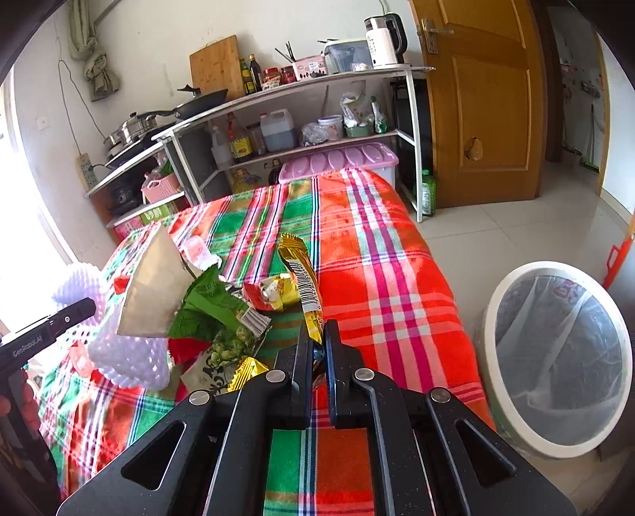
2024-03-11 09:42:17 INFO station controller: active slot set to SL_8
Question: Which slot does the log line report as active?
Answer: SL_8

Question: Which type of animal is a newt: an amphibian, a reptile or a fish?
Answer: An amphibian

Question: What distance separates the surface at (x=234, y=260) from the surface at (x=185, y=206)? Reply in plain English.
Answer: Around 115.7cm, point to point.

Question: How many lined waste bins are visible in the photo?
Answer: There is one lined waste bin.

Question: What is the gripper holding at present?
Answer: The gripper is holding a shiny gold and brown wrapper between its jaws.

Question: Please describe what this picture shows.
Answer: A black gripper reaches over a table with a red plaid cloth and a pile of assorted packaging, with a lined bin to the right and kitchen shelves and a wooden door behind.

